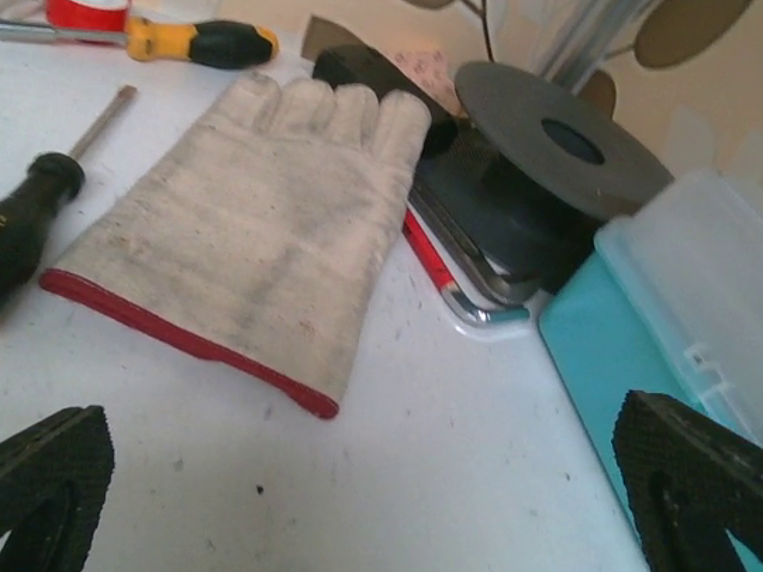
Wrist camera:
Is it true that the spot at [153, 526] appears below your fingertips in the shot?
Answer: Yes.
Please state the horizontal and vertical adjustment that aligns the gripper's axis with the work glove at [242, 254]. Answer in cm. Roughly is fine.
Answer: It's 5cm to the left and 5cm down in the gripper's frame.
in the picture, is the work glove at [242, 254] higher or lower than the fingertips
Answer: The work glove at [242, 254] is higher in the picture.
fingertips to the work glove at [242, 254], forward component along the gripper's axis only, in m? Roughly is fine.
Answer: Roughly 0.16m ahead of the tips.
